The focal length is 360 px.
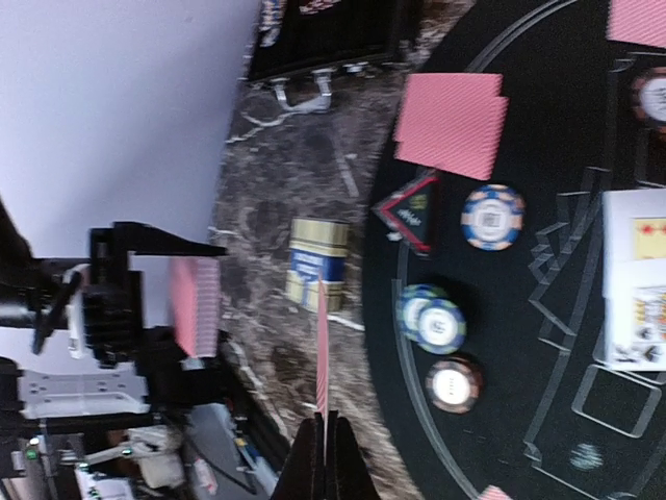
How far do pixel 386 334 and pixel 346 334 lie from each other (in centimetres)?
5.5

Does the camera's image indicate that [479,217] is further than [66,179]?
No

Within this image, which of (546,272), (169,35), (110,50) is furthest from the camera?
(169,35)

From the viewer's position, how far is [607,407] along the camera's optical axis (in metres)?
0.151

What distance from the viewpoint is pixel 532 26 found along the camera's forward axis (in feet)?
0.621

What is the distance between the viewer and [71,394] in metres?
0.377

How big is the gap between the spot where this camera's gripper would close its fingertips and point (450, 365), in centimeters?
17.0

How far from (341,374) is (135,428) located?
692mm

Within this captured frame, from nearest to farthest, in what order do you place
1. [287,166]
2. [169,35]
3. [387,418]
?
[387,418] → [287,166] → [169,35]

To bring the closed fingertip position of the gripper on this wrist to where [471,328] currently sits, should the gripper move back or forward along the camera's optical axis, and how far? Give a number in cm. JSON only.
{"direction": "forward", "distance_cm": 14.0}

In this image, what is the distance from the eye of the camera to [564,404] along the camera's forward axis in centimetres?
17.4

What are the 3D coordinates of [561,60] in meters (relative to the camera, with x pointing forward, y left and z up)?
(0.176, -0.157, 0.125)

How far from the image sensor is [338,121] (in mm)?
360

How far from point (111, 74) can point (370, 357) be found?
0.601 m

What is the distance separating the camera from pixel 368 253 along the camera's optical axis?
1.046 ft

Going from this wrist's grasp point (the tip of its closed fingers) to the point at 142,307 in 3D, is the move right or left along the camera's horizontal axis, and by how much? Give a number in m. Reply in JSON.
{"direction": "left", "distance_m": 0.146}

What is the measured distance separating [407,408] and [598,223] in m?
0.205

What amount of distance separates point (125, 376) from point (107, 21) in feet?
1.926

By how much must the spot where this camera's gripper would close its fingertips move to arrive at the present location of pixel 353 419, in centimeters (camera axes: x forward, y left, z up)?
(23.4, -2.9, -11.6)

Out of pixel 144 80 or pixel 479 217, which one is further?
pixel 144 80

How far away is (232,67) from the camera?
0.614 m

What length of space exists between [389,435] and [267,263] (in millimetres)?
267

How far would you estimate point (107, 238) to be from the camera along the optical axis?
0.213 meters

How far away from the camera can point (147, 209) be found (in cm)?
60.3

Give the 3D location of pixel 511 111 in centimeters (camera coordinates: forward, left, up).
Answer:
(21.0, -13.0, 9.6)

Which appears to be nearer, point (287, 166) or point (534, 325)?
point (534, 325)

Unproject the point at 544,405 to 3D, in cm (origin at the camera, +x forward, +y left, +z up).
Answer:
(18.4, -14.2, -10.0)
